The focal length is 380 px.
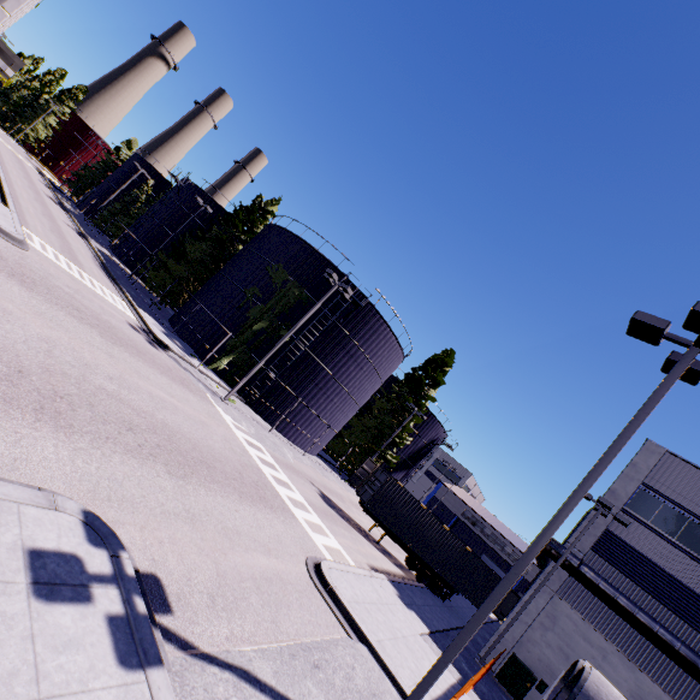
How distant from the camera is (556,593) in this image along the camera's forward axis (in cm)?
2016

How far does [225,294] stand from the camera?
30267 millimetres

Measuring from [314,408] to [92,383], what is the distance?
20.7 meters

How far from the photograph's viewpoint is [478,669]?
17.6 metres

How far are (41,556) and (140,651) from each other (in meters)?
1.68

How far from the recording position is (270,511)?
13351 millimetres

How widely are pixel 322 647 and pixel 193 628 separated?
3.86m

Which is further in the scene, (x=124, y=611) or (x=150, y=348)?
(x=150, y=348)

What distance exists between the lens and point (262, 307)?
29.0m

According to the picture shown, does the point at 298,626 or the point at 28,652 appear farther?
the point at 298,626

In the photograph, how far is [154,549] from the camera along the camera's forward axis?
6.80 meters

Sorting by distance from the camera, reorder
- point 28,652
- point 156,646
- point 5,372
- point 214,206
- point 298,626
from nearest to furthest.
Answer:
point 28,652
point 156,646
point 5,372
point 298,626
point 214,206

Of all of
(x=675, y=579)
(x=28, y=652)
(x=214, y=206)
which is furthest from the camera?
(x=214, y=206)

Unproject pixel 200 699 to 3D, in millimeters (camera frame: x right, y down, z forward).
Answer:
(-1956, 4553, 4861)

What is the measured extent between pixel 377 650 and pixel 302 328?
70.9 feet

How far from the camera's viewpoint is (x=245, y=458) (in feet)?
54.2

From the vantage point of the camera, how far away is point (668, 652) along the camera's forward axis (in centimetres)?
1694

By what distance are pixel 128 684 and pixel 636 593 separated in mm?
23970

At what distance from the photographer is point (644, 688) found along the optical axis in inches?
689

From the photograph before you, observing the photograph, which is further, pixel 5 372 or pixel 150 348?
pixel 150 348

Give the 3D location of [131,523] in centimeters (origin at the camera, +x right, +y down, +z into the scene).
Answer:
(-402, 320, 688)

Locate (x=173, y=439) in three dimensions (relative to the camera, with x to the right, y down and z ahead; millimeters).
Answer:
(-5539, 2818, 11833)

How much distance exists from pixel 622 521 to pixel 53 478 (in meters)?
23.3
